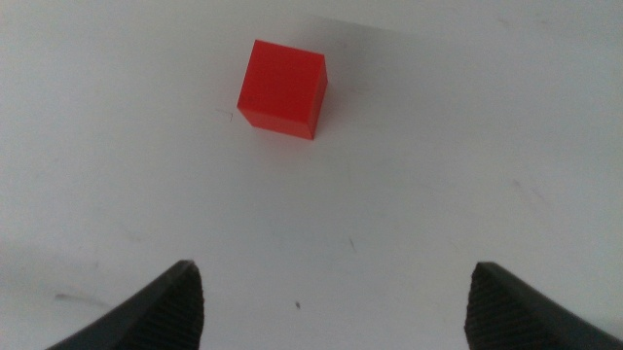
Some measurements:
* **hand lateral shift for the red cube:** Left 1.0 inches.
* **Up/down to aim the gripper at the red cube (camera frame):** Up.
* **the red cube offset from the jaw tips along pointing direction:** 7.9 inches.
